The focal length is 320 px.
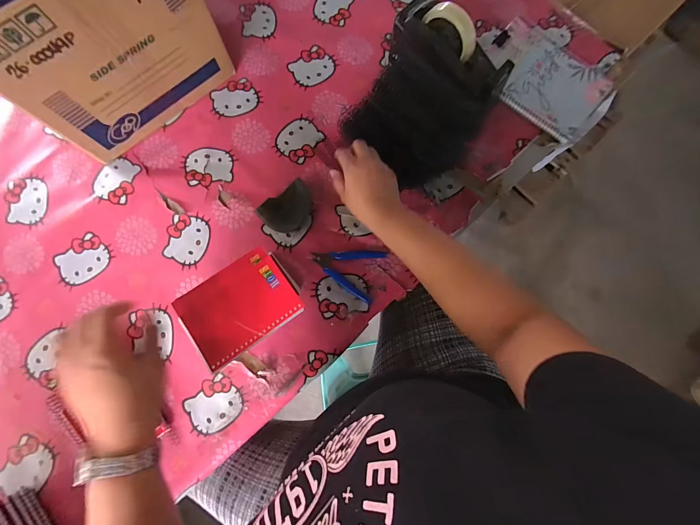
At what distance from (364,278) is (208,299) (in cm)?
23.2

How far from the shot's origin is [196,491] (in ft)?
1.656

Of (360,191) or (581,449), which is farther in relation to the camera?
(360,191)

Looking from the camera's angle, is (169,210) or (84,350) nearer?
(84,350)

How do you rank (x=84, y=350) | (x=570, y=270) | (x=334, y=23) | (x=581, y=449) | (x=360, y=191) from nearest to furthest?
(x=581, y=449) → (x=84, y=350) → (x=360, y=191) → (x=334, y=23) → (x=570, y=270)

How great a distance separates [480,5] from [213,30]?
0.496 metres

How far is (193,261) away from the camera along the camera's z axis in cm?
51.7

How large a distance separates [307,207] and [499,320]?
13.02 inches

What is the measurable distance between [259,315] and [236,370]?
0.465 ft

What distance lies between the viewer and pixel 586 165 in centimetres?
129.7

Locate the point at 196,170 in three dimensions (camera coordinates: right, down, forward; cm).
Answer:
(-26.3, -15.6, 54.2)

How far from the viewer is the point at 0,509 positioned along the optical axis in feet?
1.299

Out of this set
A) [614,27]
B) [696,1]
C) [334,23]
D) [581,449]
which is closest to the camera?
[581,449]

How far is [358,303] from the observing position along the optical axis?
0.505m

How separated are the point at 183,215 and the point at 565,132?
0.666 meters

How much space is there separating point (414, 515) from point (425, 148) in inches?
19.29

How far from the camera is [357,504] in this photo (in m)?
0.215

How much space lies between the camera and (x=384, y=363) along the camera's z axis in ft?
1.757

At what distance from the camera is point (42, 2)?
0.337m

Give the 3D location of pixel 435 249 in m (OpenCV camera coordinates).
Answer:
(0.106, -0.016, 0.394)

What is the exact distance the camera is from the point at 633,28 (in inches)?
30.74

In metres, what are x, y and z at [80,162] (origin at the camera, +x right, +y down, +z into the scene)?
(-0.461, -0.170, 0.544)

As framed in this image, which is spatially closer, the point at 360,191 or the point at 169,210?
the point at 360,191
